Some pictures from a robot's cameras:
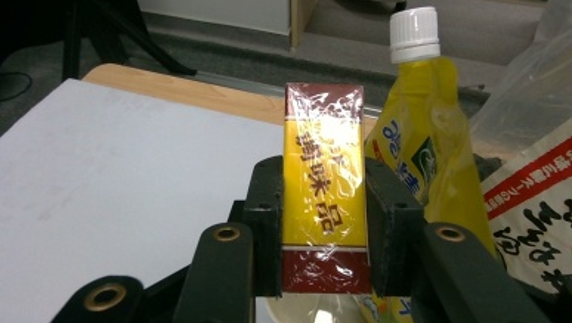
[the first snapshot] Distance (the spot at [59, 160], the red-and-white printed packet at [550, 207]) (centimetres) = 43.3
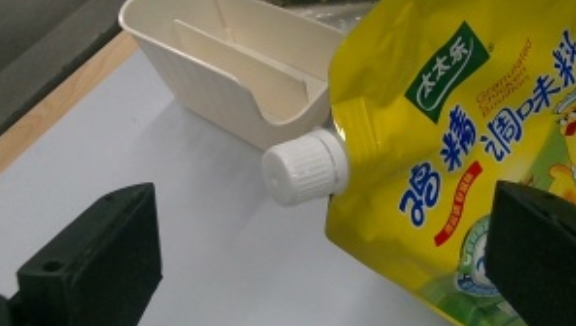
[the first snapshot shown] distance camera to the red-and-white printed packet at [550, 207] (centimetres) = 14.8
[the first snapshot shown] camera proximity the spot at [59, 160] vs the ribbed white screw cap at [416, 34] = ribbed white screw cap at [416, 34]
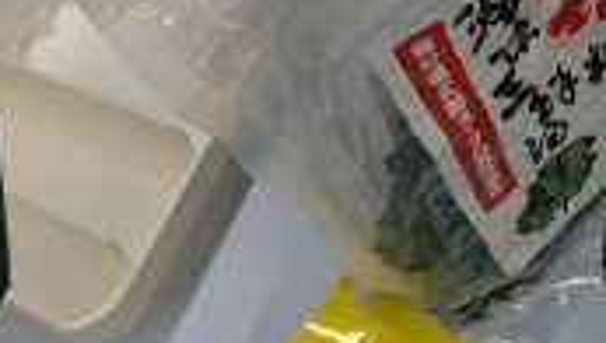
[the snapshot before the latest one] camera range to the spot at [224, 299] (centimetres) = 26.5
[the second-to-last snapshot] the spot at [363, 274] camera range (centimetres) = 26.2
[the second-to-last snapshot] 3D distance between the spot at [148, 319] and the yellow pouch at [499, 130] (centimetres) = 22.8
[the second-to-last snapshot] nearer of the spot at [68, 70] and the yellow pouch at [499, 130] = yellow pouch at [499, 130]
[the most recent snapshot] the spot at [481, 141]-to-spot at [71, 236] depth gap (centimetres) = 7.8
